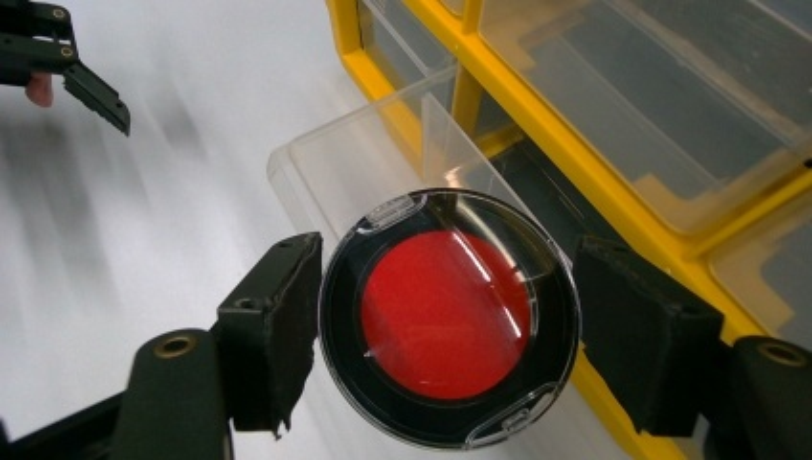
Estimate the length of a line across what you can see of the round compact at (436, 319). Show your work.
True size ≈ 5.1 cm
Opposite edges: (320, 319), (577, 319)
Size in the image = 577 - 320 = 257 px
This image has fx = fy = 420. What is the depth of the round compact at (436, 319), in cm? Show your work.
Distance = focal length · true size / size in the image = 420 · 5.1 / 257 = 8.3 cm
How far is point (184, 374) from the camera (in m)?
0.056
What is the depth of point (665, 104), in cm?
11.9
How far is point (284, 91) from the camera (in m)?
0.323
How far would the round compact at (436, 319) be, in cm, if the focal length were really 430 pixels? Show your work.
Distance = focal length · true size / size in the image = 430 · 5.1 / 257 = 8.5 cm
